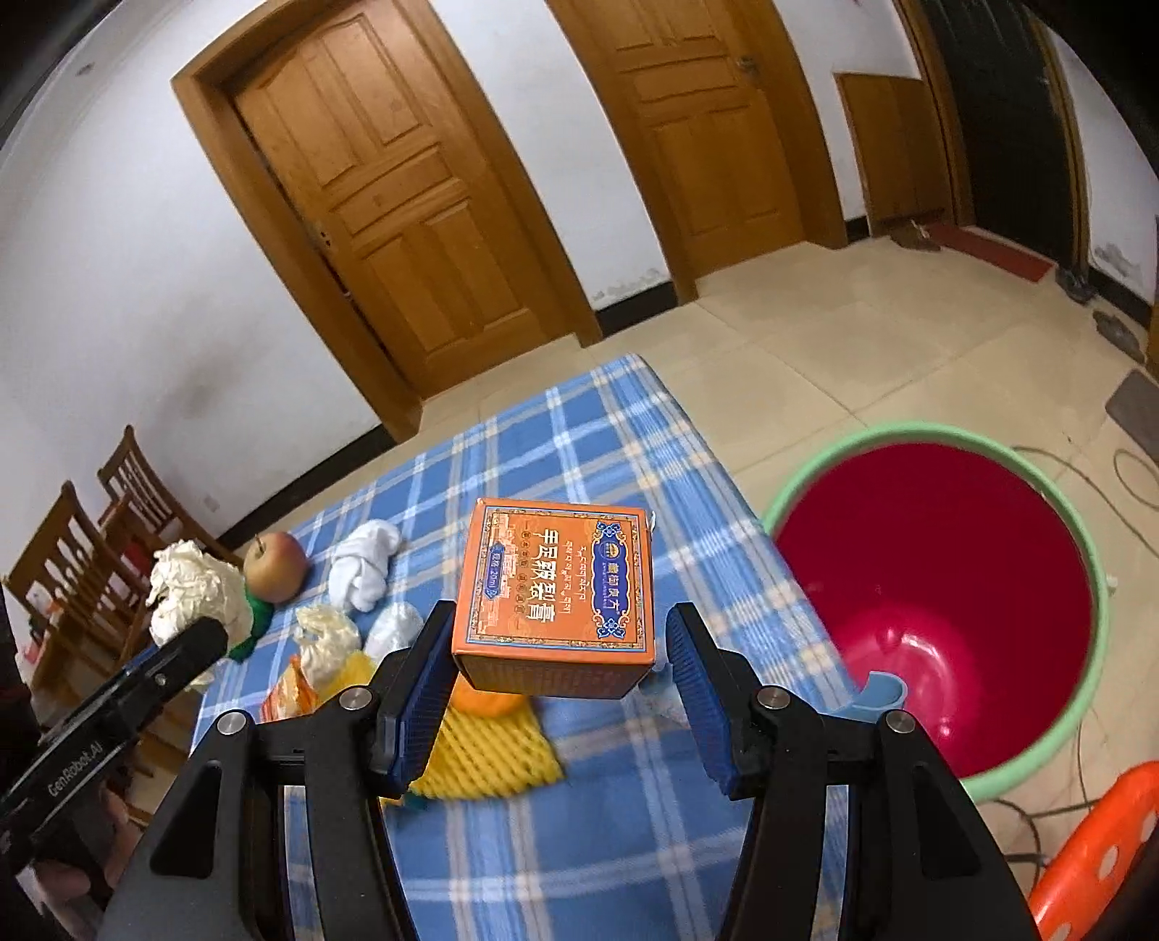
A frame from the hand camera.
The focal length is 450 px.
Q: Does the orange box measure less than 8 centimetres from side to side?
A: Yes
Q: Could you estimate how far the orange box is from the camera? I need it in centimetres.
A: 10.1 centimetres
